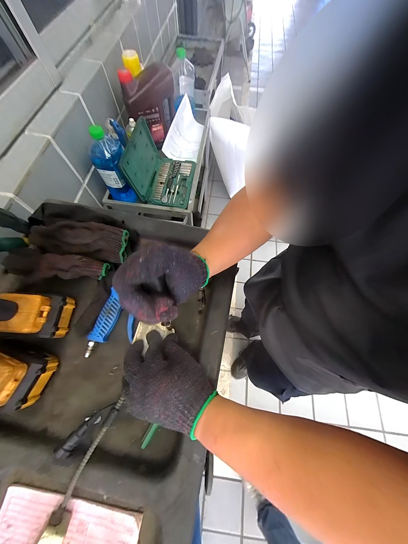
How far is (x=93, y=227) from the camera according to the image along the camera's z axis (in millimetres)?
367

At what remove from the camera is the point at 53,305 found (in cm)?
32.2

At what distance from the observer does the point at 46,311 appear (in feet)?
0.994

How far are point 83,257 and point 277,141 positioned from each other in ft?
6.473

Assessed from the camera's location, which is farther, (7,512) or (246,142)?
(246,142)

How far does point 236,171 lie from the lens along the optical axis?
1538 mm

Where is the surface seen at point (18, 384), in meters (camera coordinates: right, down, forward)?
(-0.278, 0.168, 0.267)

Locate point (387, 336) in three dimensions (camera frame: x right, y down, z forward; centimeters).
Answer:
(19.7, 6.9, 19.1)

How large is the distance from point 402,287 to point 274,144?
1.942m

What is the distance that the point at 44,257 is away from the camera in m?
0.353

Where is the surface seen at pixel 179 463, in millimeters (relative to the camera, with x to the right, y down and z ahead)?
(-37, 285, 266)

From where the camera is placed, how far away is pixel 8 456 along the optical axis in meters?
0.266

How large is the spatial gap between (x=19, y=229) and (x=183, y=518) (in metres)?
0.565

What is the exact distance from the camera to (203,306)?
371 millimetres

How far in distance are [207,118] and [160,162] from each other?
41.0cm

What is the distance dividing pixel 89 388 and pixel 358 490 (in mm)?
384

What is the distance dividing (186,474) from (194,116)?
4.278ft

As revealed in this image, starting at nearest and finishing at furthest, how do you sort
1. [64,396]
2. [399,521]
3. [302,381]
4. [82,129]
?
1. [399,521]
2. [64,396]
3. [302,381]
4. [82,129]

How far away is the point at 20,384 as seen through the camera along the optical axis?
27.7 cm

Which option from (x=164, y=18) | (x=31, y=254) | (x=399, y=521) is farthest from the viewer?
(x=164, y=18)

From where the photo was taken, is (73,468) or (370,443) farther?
(73,468)

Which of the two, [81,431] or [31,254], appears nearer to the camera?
[81,431]

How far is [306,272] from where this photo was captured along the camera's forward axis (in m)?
0.285
